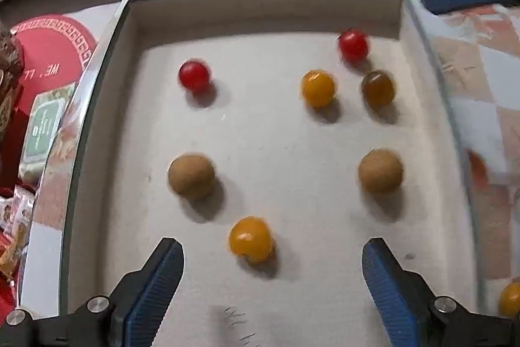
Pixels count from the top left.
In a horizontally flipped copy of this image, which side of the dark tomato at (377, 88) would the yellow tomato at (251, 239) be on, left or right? right
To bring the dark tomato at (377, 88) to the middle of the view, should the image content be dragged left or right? left
